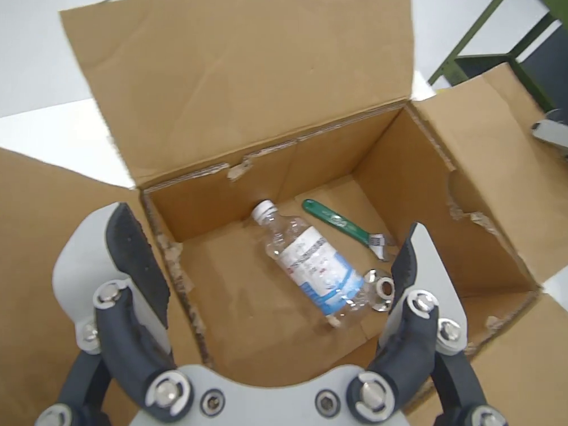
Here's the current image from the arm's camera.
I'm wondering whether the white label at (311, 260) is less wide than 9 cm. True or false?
True
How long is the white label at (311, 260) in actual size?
About 8.8 cm
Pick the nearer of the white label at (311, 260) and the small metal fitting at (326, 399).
The small metal fitting
